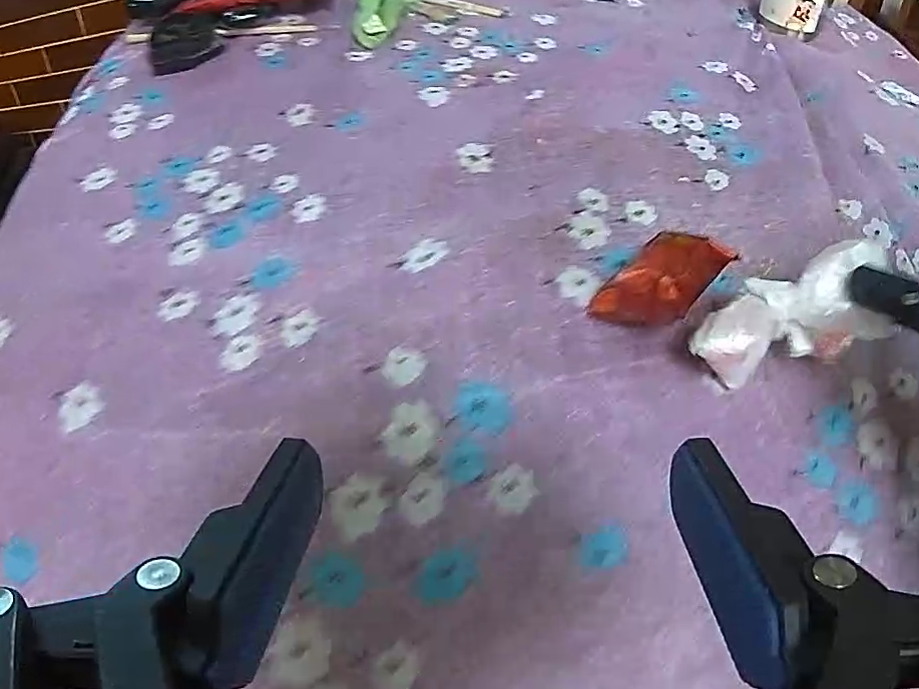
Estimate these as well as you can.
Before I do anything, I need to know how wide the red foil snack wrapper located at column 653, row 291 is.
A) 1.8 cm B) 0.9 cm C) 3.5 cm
C
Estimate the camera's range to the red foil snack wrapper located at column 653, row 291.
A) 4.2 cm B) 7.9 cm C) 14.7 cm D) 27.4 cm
D
